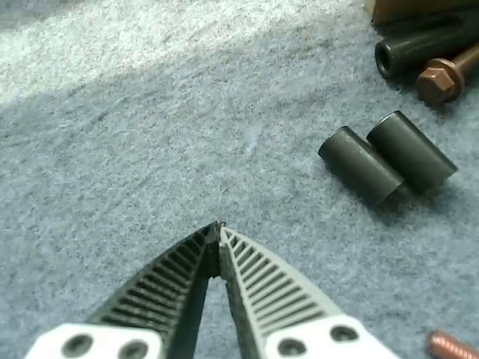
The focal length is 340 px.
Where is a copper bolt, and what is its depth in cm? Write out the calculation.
Pixel: (441, 82)
Edge pixels: (445, 59), (458, 97)
Span in pixels = sqrt((458 - 445)^2 + (97 - 59)^2) = 40 px
Real span: about 1.8 cm
Depth = focal length * real span / span in pixels = 340 * 1.8 / 40 = 15.3 cm
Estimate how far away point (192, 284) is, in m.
0.098
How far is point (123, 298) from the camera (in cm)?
8.9
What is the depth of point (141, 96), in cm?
19.1
